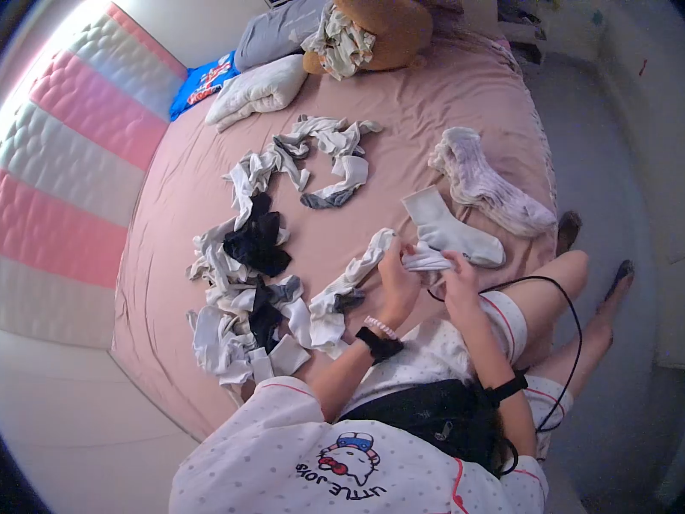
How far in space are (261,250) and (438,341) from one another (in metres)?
0.469

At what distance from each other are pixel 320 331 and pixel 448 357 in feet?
0.881

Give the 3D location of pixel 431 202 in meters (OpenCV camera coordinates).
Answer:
(0.181, -0.112, 0.510)

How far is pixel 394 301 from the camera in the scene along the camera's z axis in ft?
1.333

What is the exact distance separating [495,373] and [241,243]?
621 millimetres

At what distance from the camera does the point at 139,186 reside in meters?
1.082

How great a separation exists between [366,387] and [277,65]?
3.336 ft

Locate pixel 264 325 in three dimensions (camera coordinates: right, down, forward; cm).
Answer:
(-18.4, 15.9, 58.4)

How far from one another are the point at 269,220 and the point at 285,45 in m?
0.724

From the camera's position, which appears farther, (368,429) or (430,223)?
(430,223)

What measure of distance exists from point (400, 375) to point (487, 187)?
0.374m

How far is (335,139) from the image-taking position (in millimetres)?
611

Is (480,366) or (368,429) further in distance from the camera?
(480,366)

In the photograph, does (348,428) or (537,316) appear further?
(537,316)

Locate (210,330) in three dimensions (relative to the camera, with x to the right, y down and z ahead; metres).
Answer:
(-0.340, 0.188, 0.596)

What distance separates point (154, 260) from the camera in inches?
34.59

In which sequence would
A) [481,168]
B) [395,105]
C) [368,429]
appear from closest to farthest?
[368,429]
[481,168]
[395,105]

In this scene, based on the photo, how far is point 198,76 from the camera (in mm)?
1070

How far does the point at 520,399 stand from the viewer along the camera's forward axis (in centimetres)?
26.9

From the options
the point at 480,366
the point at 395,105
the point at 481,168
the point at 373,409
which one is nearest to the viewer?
the point at 480,366

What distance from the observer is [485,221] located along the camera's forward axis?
1.543 feet

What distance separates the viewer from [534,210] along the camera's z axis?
382 millimetres

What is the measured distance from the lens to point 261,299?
588 millimetres
